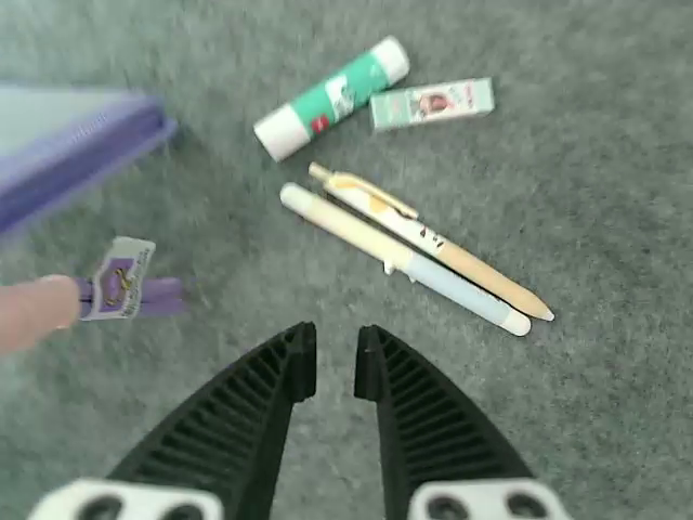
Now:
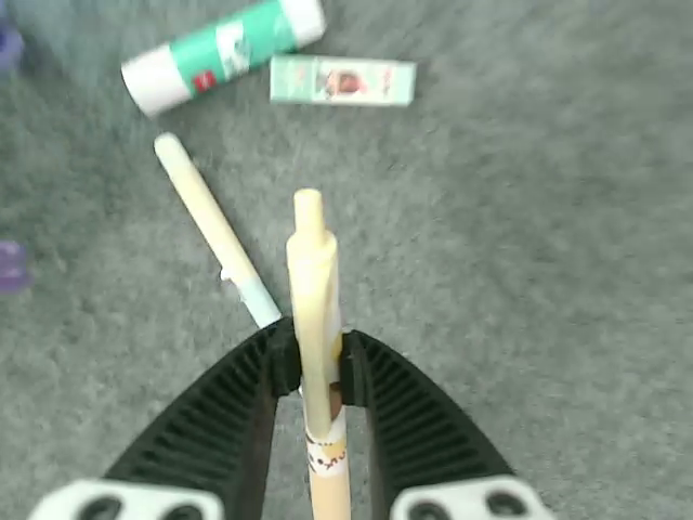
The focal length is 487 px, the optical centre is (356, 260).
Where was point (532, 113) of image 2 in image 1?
[598, 100]
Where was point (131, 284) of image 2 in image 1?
[270, 317]
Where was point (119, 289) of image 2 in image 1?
[260, 324]
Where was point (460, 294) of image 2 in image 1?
[578, 276]
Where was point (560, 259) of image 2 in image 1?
[666, 225]
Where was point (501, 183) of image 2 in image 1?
[588, 165]
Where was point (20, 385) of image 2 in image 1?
hidden
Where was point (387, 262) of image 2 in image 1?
[500, 257]
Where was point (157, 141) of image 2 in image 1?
[282, 185]
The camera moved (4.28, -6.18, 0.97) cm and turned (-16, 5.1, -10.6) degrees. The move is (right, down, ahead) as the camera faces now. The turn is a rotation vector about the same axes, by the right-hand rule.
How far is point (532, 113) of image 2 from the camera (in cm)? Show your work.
Match in image 1: (598, 100)
Lens distortion: small
Corrected for the turn = (598, 100) rotated by (16, -5.1, 10.6) degrees = (613, -7)
Parallax in y = -7 - 113 = -120 px
Pixels from centre = -7 - 260 = -267 px
Depth = (focal length * move down - pixels from centre * move ahead) / parallax = (487 * (-6.18) - (-267) * 0.97) / (-120) = (-3009.66 - (-258.99)) / (-120) = -2750.67 / (-120) = 22.9 cm
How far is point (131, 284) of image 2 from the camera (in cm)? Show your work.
Match in image 1: (270, 317)
Lens distortion: small
Corrected for the turn = (270, 317) rotated by (16, -5.1, 10.6) degrees = (227, 159)
Parallax in y = 159 - 284 = -125 px
Pixels from centre = 159 - 260 = -101 px
Depth = (focal length * move down - pixels from centre * move ahead) / parallax = (487 * (-6.18) - (-101) * 0.97) / (-125) = (-3009.66 - (-97.97)) / (-125) = -2911.69 / (-125) = 23.3 cm
